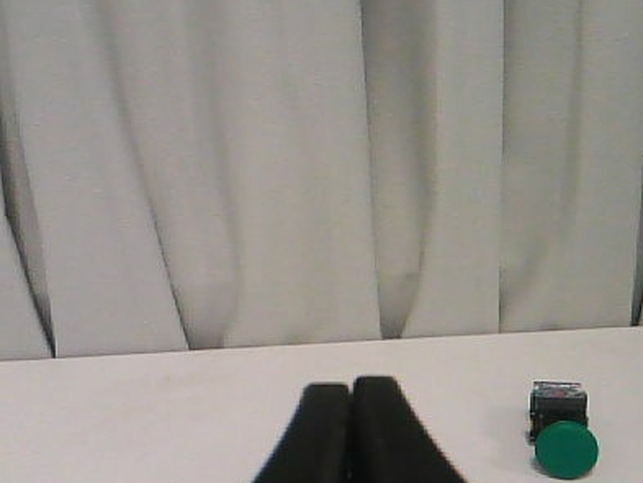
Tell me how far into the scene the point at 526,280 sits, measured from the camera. The distance from the camera to the point at 526,280 is 68.3 centimeters.
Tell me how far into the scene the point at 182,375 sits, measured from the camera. The distance from the camera to the point at 182,375 is 65.8 centimeters.
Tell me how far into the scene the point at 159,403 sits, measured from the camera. The distance from the camera to the point at 159,403 is 61.3 centimeters.
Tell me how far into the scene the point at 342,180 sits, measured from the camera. The distance from the camera to the point at 342,180 is 64.4 centimeters.
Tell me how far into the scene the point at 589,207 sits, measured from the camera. The distance from the camera to the point at 589,207 is 65.7 centimeters.
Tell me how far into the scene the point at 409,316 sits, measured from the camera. The distance from the camera to the point at 409,316 is 68.8 centimeters.
